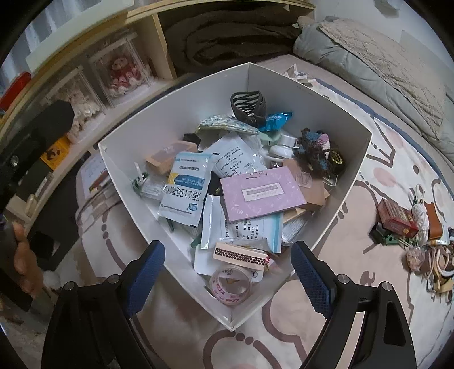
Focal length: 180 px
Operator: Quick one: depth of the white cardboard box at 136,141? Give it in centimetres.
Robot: 23.2cm.
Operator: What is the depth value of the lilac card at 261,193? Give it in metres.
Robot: 0.207m.
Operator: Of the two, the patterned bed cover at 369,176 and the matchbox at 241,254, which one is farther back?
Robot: The patterned bed cover.
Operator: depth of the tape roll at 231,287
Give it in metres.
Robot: 0.191m.
